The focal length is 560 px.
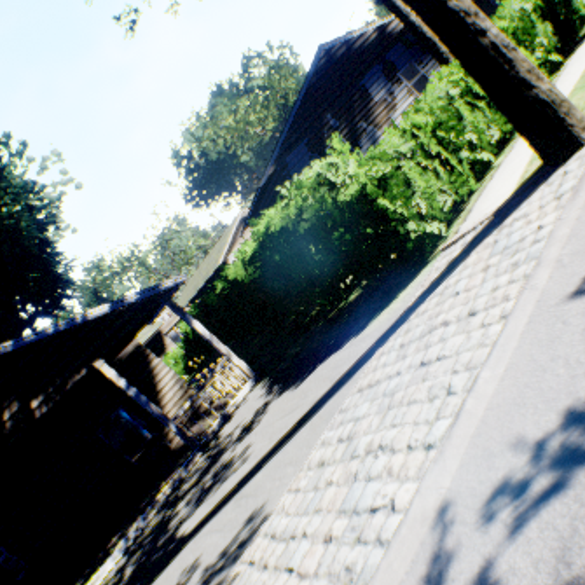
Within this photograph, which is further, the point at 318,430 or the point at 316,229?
the point at 316,229

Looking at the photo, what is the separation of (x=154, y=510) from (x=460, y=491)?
1116cm

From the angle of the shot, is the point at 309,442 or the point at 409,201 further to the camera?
the point at 409,201

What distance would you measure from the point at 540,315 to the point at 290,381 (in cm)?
799

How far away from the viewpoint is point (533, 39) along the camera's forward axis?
47.3ft

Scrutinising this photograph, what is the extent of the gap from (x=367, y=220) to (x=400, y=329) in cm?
281

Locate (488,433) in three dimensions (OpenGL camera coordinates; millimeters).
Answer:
(1707, -1226, -4686)

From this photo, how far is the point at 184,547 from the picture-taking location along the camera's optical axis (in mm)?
9805

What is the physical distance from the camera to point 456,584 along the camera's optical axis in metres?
3.68

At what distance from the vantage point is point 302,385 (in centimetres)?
1161

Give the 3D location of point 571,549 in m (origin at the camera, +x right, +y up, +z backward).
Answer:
(1.64, -1.50, -3.12)

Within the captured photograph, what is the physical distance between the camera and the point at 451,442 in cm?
504

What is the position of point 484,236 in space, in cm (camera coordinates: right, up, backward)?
(315, 90, -881)

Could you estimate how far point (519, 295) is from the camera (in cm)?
618

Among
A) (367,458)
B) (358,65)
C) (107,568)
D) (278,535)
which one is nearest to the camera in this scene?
(367,458)

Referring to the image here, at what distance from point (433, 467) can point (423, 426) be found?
2.40ft

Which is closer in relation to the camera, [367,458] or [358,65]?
[367,458]

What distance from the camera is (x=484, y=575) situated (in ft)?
11.6

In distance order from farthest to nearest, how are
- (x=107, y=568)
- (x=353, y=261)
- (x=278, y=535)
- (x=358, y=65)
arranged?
(x=358, y=65)
(x=107, y=568)
(x=353, y=261)
(x=278, y=535)

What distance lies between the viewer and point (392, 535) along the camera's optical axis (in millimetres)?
4733

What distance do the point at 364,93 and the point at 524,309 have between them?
847 inches

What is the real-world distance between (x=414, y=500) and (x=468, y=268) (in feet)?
14.3

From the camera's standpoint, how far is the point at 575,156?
820 centimetres
